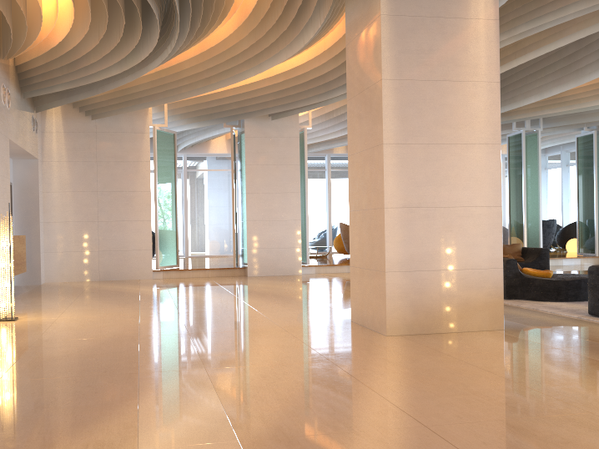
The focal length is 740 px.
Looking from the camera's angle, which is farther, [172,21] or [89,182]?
[89,182]

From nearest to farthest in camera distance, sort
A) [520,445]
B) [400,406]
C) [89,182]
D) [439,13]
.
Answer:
[520,445]
[400,406]
[439,13]
[89,182]

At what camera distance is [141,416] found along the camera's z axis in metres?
4.27

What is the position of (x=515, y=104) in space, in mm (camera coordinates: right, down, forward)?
(4546, -2522, 15627)

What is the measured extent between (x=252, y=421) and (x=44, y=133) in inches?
523

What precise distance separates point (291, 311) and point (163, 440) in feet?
18.8

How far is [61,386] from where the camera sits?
5131 millimetres

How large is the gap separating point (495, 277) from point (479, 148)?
1302 mm

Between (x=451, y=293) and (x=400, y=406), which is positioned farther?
(x=451, y=293)

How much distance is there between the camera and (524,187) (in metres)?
18.3

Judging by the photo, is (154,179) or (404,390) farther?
(154,179)

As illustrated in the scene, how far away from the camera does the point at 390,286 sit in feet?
23.6

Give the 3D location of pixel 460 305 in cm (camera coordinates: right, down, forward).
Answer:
(161, 80, 736)

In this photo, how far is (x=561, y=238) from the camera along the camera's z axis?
22857mm

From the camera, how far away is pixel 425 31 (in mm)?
7307

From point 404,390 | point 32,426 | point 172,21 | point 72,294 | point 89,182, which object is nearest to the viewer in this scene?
point 32,426

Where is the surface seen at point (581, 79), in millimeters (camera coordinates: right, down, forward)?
(4973, -2548, 13058)

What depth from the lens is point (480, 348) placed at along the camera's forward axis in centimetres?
638

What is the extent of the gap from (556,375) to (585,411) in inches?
41.0

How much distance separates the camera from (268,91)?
1472cm

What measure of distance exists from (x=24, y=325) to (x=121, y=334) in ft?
5.39

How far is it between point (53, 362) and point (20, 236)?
24.2ft

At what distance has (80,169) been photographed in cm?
1611
